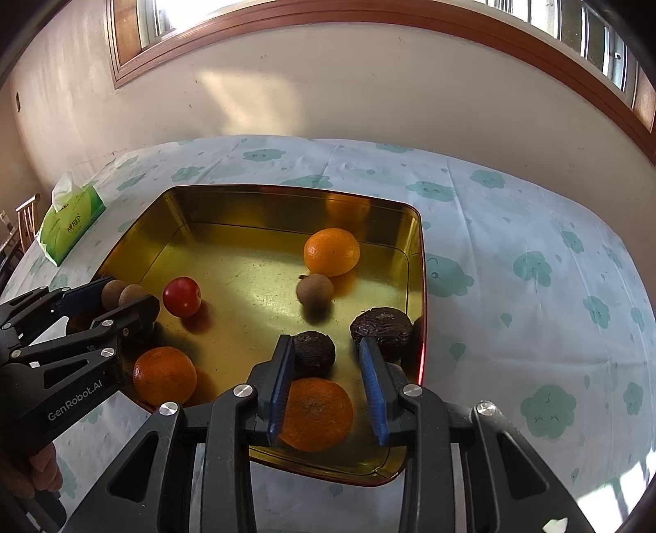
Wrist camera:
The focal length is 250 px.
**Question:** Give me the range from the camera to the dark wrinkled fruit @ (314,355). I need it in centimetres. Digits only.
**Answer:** 13.0

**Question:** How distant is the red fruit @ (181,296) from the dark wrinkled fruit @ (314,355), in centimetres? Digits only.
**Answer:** 10.3

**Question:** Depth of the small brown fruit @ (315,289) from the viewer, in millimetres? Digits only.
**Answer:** 165

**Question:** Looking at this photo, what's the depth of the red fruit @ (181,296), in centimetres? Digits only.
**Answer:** 15.7

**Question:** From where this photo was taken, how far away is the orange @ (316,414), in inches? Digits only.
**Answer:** 4.2

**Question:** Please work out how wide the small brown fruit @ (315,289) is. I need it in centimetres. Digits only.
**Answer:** 2.5

